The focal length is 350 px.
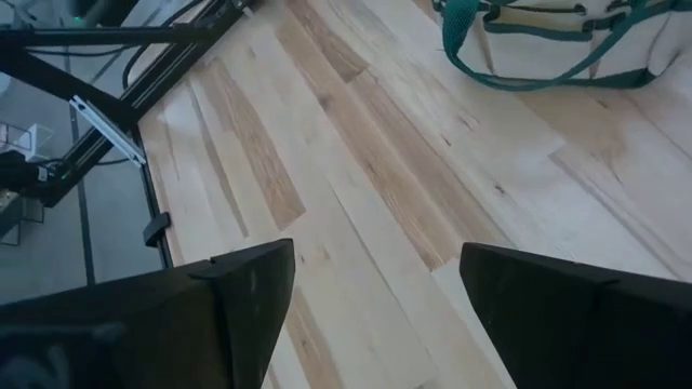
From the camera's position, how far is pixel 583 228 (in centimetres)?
29.9

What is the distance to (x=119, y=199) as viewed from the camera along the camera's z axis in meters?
2.100

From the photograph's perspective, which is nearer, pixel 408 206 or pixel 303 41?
pixel 408 206

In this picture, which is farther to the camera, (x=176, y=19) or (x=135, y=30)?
(x=176, y=19)

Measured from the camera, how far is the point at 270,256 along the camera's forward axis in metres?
0.089

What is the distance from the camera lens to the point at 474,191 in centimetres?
35.1

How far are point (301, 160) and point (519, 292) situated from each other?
40.2 cm

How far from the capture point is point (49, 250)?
2.322m

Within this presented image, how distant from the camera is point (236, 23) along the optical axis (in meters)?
0.627

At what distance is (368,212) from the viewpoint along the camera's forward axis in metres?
0.399

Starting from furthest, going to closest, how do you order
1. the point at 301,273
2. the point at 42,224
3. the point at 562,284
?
1. the point at 42,224
2. the point at 301,273
3. the point at 562,284

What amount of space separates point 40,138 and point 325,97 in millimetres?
3186

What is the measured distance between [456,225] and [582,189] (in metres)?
0.113

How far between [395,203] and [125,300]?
0.349 metres

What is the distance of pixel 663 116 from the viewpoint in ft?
0.969

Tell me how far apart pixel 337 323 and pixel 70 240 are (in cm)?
256.1

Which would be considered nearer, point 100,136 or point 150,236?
point 150,236

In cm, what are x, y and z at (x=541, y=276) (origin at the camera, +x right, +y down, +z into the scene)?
(4.2, 1.7, 7.5)

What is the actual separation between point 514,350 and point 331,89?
1.430ft

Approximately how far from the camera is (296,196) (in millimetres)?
453

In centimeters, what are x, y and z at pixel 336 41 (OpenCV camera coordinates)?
(-1.5, -22.0, 49.8)

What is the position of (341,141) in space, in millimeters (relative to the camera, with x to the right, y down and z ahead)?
(-8, -70, 445)

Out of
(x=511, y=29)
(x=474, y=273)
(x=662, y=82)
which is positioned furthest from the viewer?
(x=662, y=82)
